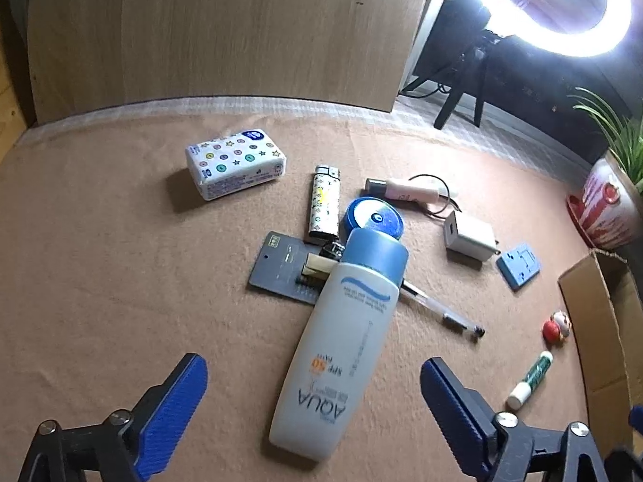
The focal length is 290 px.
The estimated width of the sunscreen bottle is 4.6 cm.
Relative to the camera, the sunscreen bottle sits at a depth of 15.5 cm.
